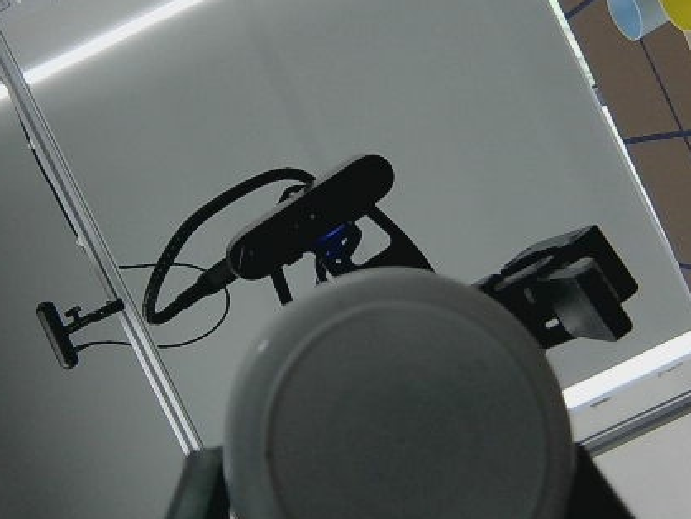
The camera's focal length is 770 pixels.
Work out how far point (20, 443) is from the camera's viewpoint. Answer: 2223mm
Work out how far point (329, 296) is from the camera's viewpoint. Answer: 154mm
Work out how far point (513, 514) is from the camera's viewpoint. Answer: 142mm
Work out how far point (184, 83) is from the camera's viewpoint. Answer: 2110mm
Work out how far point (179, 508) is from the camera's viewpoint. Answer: 132mm
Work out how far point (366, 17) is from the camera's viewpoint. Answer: 2119mm
